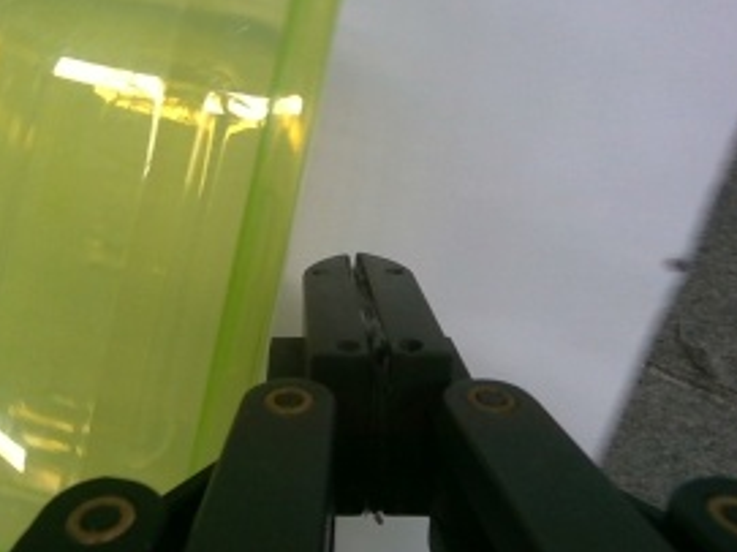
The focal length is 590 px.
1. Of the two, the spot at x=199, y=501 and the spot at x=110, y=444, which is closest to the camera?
The spot at x=199, y=501, it seems.
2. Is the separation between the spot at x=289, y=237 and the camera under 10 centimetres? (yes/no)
no
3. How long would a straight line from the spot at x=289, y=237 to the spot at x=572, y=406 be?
Looks like 7.9 centimetres.
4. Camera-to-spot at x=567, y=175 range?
I'd estimate 14.8 centimetres.
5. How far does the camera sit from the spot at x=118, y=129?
Estimated at 15.1 centimetres.
